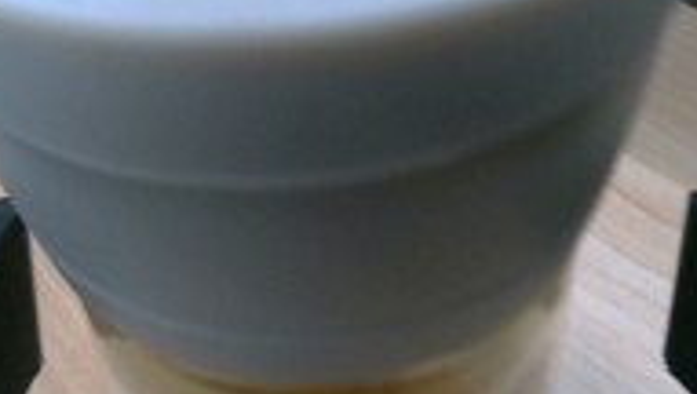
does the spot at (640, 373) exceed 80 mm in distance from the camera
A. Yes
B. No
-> A
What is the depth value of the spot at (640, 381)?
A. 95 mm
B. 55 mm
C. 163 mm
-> C
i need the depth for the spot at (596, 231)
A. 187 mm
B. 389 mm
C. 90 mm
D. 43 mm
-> A
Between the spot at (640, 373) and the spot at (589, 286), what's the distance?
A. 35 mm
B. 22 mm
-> B
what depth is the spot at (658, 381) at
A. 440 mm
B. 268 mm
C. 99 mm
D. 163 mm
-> D
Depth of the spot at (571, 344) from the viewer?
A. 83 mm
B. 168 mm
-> B
